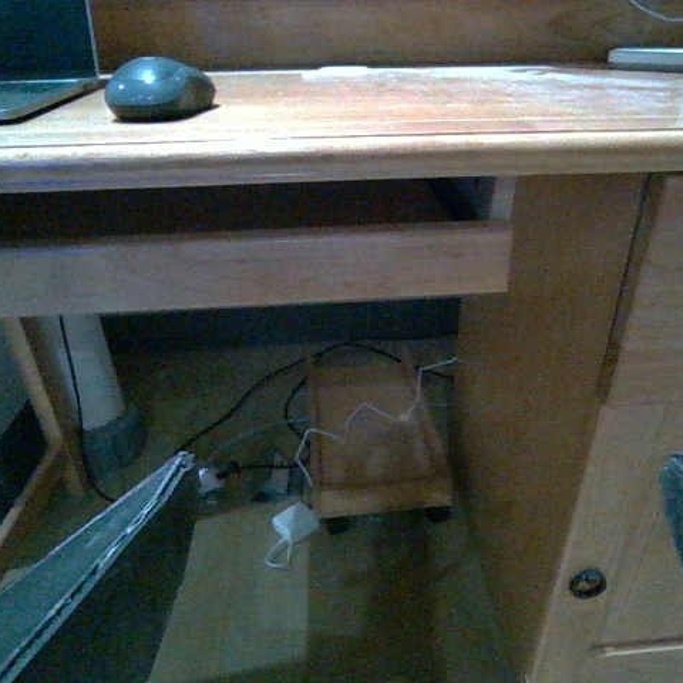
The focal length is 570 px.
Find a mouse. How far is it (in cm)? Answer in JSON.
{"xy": [152, 88], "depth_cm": 37.8}
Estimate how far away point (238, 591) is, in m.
0.959
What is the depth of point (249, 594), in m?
0.952
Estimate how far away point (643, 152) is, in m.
0.342
